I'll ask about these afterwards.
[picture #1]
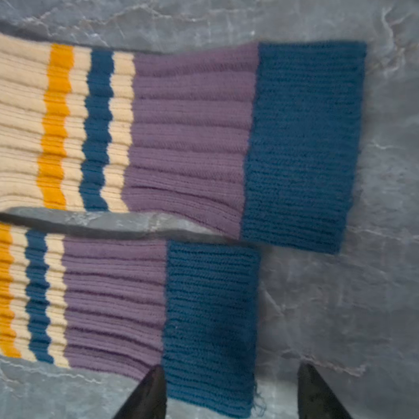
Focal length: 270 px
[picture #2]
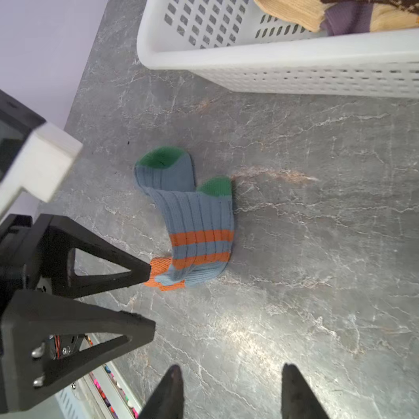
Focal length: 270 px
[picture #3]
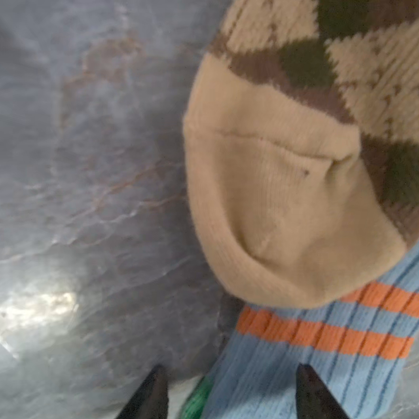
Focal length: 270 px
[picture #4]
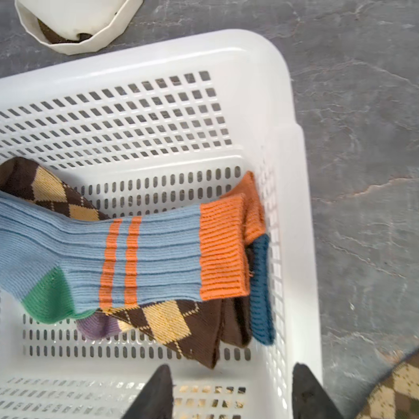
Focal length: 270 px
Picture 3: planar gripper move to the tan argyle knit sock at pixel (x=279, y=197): Right by 1.2 cm / up by 6.4 cm.
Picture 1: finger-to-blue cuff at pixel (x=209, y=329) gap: 2.9 cm.
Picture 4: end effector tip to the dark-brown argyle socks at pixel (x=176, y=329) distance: 13.5 cm.
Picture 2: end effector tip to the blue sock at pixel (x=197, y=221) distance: 16.5 cm.
